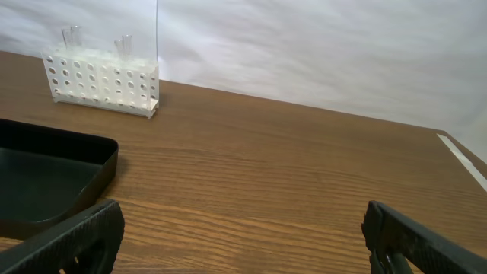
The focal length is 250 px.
Hey, is the rack at column 103, row 80 within 30 cm of your fingertips right now? (yes/no)
no
